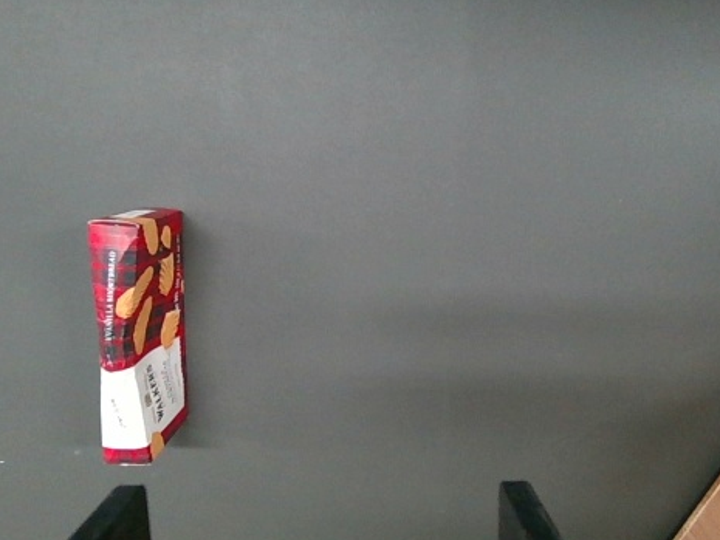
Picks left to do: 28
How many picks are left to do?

28 picks

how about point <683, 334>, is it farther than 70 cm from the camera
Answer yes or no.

no

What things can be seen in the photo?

A biscuit box, two black gripper fingers, and a brown corner of something

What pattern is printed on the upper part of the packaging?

It has a dark and red tartan check with pictures of biscuits over it.

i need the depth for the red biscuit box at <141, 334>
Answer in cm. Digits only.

46.9

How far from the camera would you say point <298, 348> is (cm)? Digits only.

56.3

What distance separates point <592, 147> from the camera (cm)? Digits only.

53.1

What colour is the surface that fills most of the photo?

Grey

